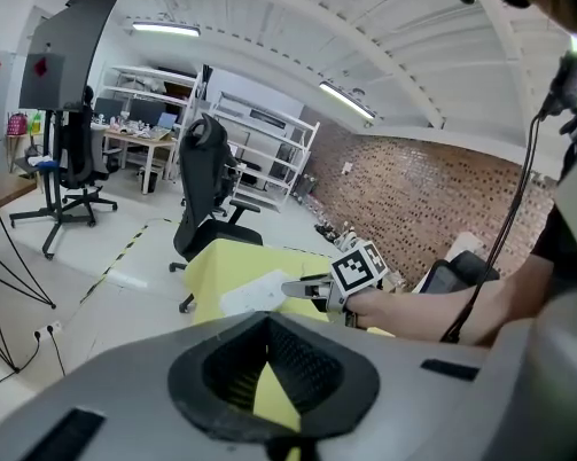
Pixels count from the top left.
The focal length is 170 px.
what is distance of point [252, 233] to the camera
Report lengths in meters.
approx. 1.29 m

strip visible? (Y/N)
Y

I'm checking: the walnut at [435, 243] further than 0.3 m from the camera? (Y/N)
no walnut in this image

